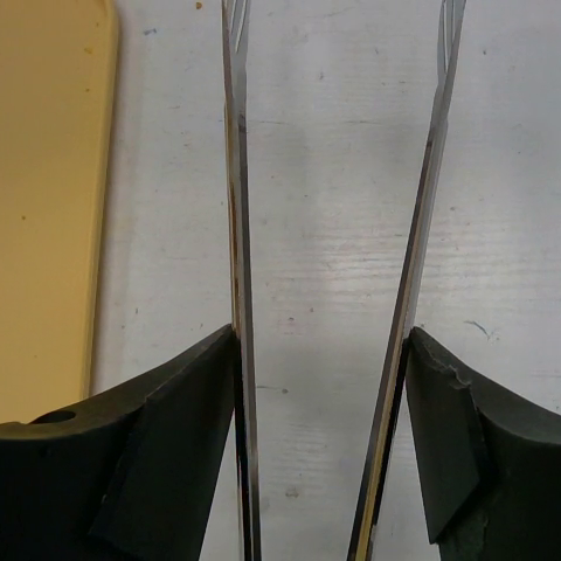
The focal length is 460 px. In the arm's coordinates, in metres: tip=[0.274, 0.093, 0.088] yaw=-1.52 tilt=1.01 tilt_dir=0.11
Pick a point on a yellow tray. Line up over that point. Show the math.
Yellow tray: at (41, 55)
Spot straight below the gripper: (342, 339)
Offset right in the image ≈ -0.163 m
Offset up in the image ≈ 0.150 m
Image right, in the arm's axes = (cos(yaw), sin(yaw)) = (cos(-1.52), sin(-1.52)) = (0.051, -0.999)
Image up, in the arm's axes = (-sin(yaw), cos(yaw)) = (0.999, 0.051)
Move = offset right · image right + offset up · image up = -0.163 · (0.051, -0.999) + 0.150 · (0.999, 0.051) = (0.142, 0.170) m
New position = tip + move = (0.274, 0.093) + (0.142, 0.170) = (0.416, 0.263) m
Distance to move = √(0.142² + 0.170²) = 0.222 m
Already lined up (within 0.02 m)? 0.222 ≥ 0.02, so no
